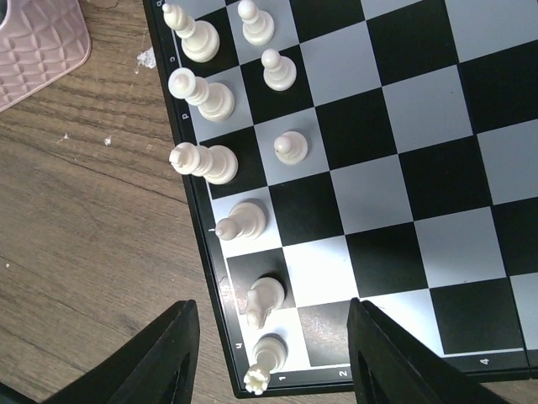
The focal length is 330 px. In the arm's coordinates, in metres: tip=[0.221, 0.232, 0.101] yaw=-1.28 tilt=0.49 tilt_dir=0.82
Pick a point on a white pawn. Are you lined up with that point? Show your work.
White pawn: pixel (258, 24)
Spot straight below the gripper: (309, 268)
Offset right in the picture ≈ -0.022 m
Offset up in the picture ≈ 0.115 m
Picture right, in the arm's axes = (cos(yaw), sin(yaw)) = (cos(-1.28), sin(-1.28)) = (0.287, -0.958)
Picture up, in the arm's axes = (-sin(yaw), cos(yaw)) = (0.958, 0.287)
Move = offset right × picture right + offset up × picture up = -0.022 × (0.287, -0.958) + 0.115 × (0.958, 0.287) = (0.104, 0.054) m
Goal = tip + move = (0.221, 0.232) + (0.104, 0.054) = (0.325, 0.286) m
Length of the move = √(0.104² + 0.054²) = 0.117 m
Lined up (within 0.02 m)? 0.117 ≥ 0.02, so no
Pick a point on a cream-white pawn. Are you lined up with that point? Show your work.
Cream-white pawn: pixel (281, 71)
Spot straight below the gripper: (309, 268)
Offset right in the picture ≈ -0.011 m
Offset up in the picture ≈ 0.093 m
Picture right, in the arm's axes = (cos(yaw), sin(yaw)) = (cos(-1.28), sin(-1.28)) = (0.287, -0.958)
Picture up, in the arm's axes = (-sin(yaw), cos(yaw)) = (0.958, 0.287)
Move = offset right × picture right + offset up × picture up = -0.011 × (0.287, -0.958) + 0.093 × (0.958, 0.287) = (0.086, 0.037) m
Goal = tip + move = (0.221, 0.232) + (0.086, 0.037) = (0.307, 0.269) m
Length of the move = √(0.086² + 0.037²) = 0.094 m
Lined up (within 0.02 m)? 0.094 ≥ 0.02, so no
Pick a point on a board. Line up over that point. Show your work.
Board: pixel (406, 212)
Spot straight below the gripper: (309, 268)
Offset right in the picture ≈ 0.045 m
Offset up in the picture ≈ 0.028 m
Picture right, in the arm's axes = (cos(yaw), sin(yaw)) = (cos(-1.28), sin(-1.28)) = (0.287, -0.958)
Picture up, in the arm's axes = (-sin(yaw), cos(yaw)) = (0.958, 0.287)
Move = offset right × picture right + offset up × picture up = 0.045 × (0.287, -0.958) + 0.028 × (0.958, 0.287) = (0.040, -0.035) m
Goal = tip + move = (0.221, 0.232) + (0.040, -0.035) = (0.261, 0.197) m
Length of the move = √(0.040² + (-0.035)²) = 0.053 m
Lined up to begin with (within 0.02 m)? 0.053 ≥ 0.02, so no
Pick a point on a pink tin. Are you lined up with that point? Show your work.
Pink tin: pixel (45, 42)
Spot straight below the gripper: (309, 268)
Offset right in the picture ≈ -0.147 m
Offset up in the picture ≈ 0.122 m
Picture right, in the arm's axes = (cos(yaw), sin(yaw)) = (cos(-1.28), sin(-1.28)) = (0.287, -0.958)
Picture up, in the arm's axes = (-sin(yaw), cos(yaw)) = (0.958, 0.287)
Move = offset right × picture right + offset up × picture up = -0.147 × (0.287, -0.958) + 0.122 × (0.958, 0.287) = (0.075, 0.176) m
Goal = tip + move = (0.221, 0.232) + (0.075, 0.176) = (0.296, 0.408) m
Length of the move = √(0.075² + 0.176²) = 0.191 m
Lined up (within 0.02 m)? 0.191 ≥ 0.02, so no
